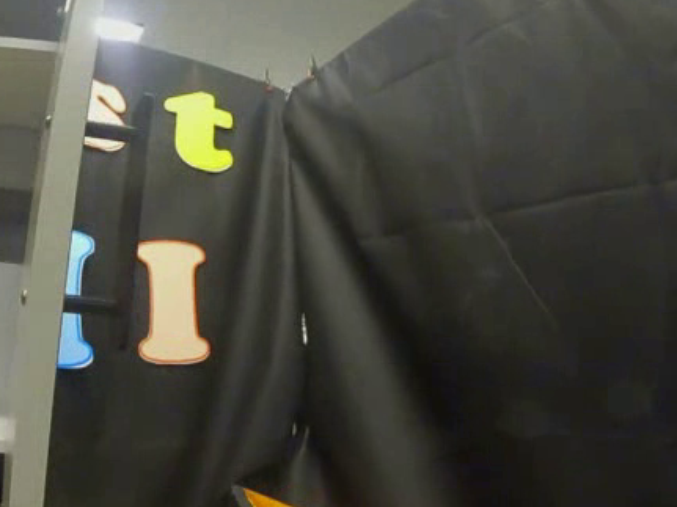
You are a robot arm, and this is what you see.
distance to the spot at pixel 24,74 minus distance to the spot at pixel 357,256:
-68.0 centimetres
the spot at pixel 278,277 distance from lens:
120.3 centimetres
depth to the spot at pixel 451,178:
93.2 centimetres
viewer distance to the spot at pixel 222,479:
100.3 centimetres
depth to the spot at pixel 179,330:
101.7 centimetres
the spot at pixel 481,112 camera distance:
87.8 centimetres
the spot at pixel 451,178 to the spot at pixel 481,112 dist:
15.2 centimetres
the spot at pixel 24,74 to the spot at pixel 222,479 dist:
99.0 centimetres
